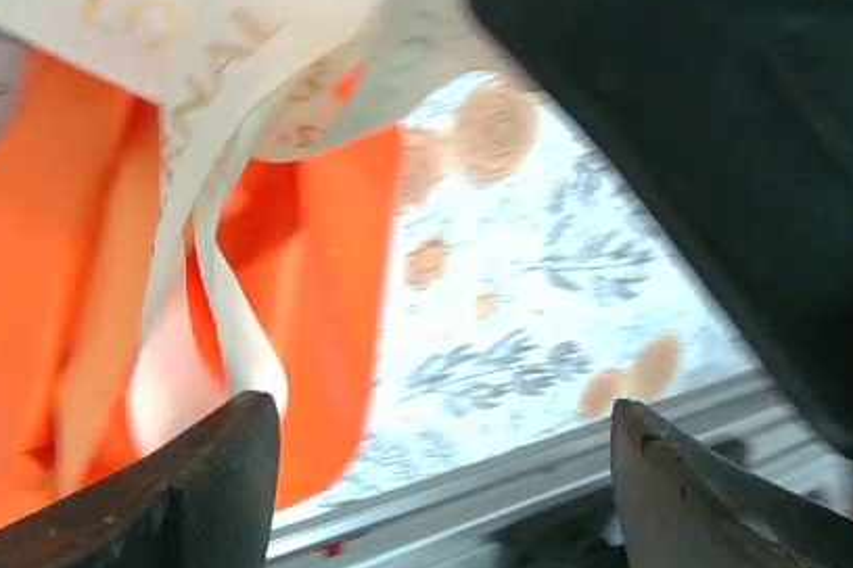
The approach depth from the fingertips to the paper at [134, 5] is about 0.063 m.
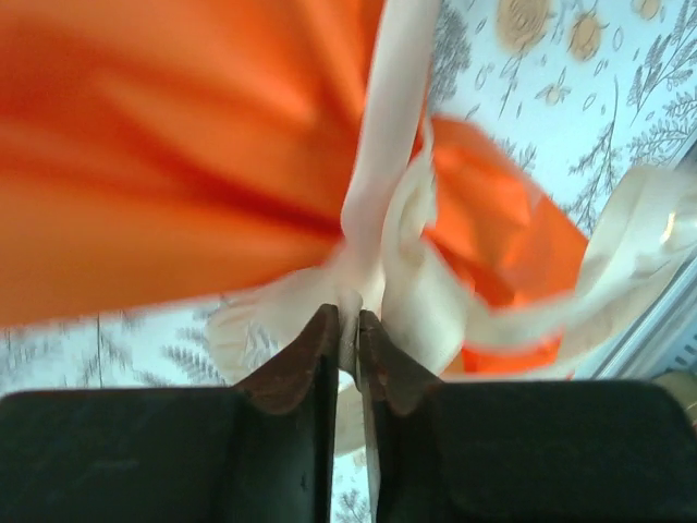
The approach depth from the fingertips to the paper at [164, 163] is about 0.034 m.
